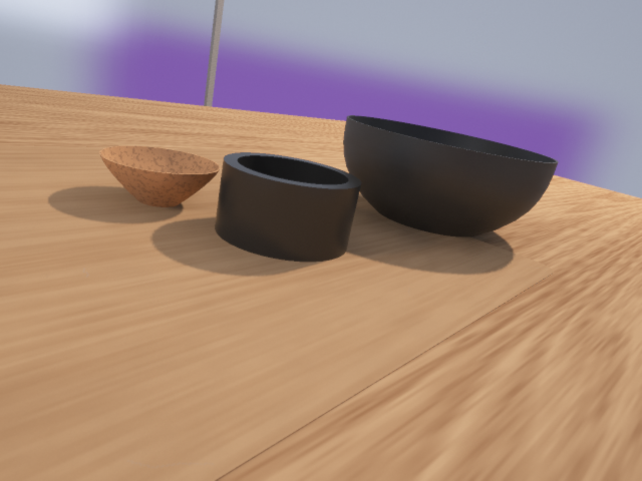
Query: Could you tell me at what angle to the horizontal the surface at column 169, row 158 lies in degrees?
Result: 56 deg
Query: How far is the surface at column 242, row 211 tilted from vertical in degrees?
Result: 0 deg
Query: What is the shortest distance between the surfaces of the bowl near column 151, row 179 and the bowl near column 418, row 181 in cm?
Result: 11.7 cm
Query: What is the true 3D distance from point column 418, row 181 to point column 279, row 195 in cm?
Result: 13.7 cm
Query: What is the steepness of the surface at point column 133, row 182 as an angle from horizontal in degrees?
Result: 50 deg
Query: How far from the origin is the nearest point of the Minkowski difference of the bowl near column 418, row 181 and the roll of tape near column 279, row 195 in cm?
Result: 4.6 cm
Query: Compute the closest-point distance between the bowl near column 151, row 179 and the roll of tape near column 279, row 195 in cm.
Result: 1.1 cm
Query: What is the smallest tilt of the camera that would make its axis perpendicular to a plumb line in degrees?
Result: 18 deg
